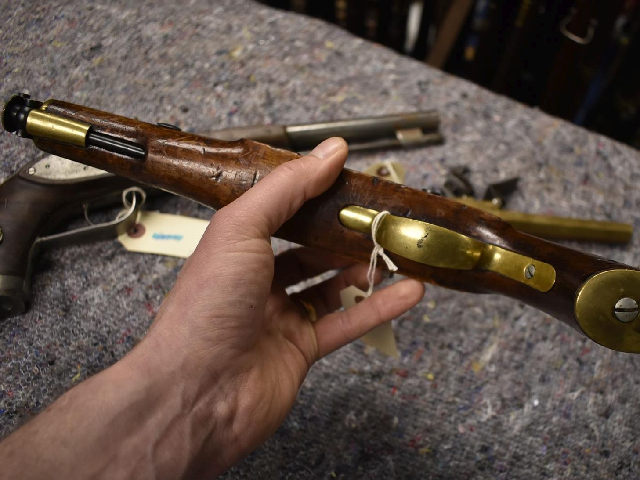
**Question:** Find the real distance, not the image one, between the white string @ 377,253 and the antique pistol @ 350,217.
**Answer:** 2.1 centimeters

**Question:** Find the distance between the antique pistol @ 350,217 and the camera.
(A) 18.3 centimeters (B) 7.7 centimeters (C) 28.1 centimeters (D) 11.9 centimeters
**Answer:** (C) 28.1 centimeters

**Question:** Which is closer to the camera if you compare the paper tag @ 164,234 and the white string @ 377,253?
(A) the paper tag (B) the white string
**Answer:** (B) the white string

